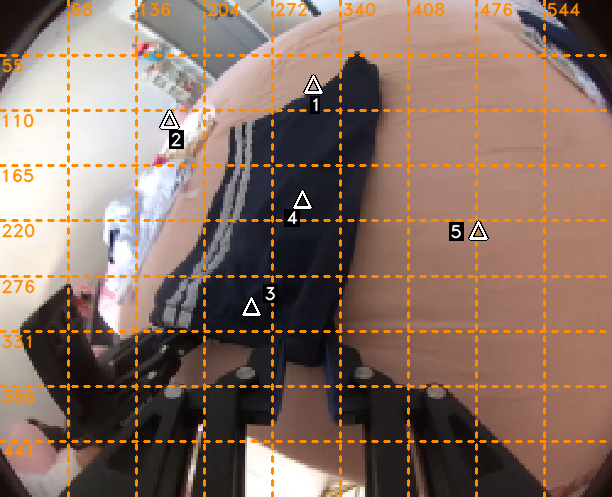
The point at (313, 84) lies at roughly 27cm from the camera.
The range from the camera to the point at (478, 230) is 10cm.
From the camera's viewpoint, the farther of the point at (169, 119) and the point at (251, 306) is the point at (169, 119).
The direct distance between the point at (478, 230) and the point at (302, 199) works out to 12cm.
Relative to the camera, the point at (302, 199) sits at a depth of 16cm.
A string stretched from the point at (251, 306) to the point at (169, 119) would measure 244cm.
